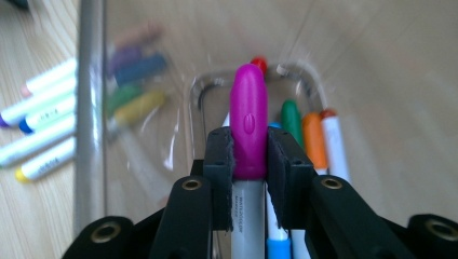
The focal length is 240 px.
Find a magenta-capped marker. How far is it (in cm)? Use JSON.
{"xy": [248, 92], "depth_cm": 11.1}
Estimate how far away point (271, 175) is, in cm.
9.3
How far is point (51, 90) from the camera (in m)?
0.204
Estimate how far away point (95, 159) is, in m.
0.076
